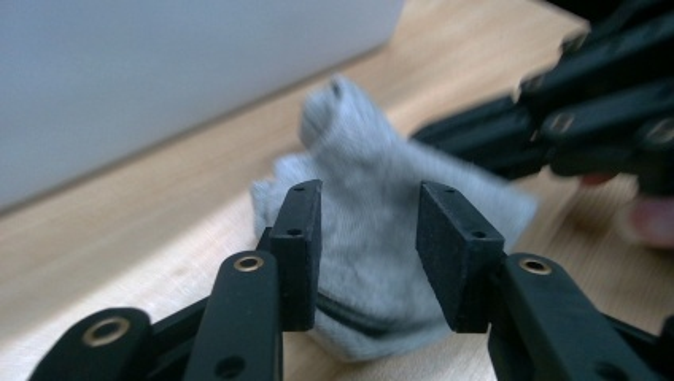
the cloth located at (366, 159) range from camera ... 4.1 in.
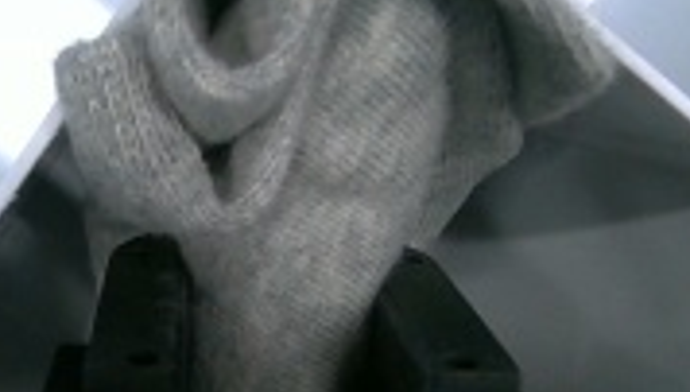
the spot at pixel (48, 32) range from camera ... 4.8 in.
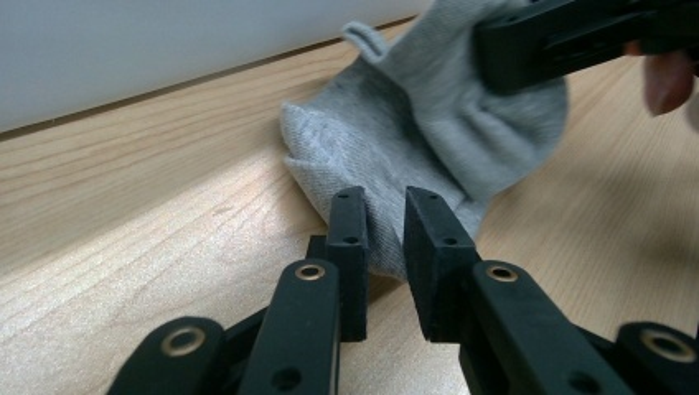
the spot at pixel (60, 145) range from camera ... 4.5 in.
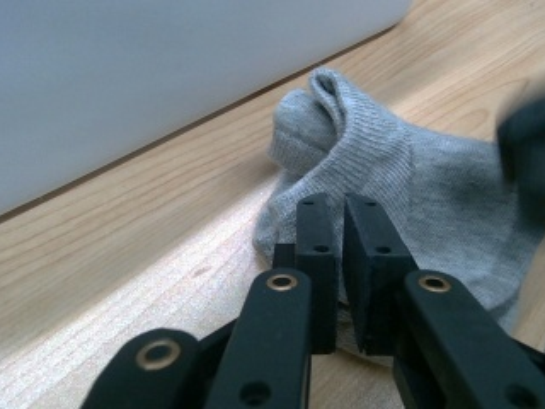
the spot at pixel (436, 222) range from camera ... 4.3 in.
